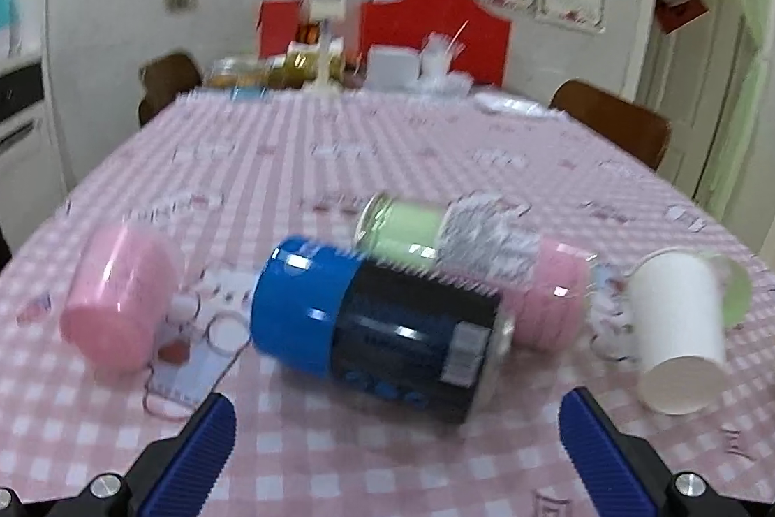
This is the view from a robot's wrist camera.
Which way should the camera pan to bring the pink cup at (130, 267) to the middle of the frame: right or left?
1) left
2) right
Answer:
1
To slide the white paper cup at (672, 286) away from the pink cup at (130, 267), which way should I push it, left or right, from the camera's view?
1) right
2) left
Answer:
1
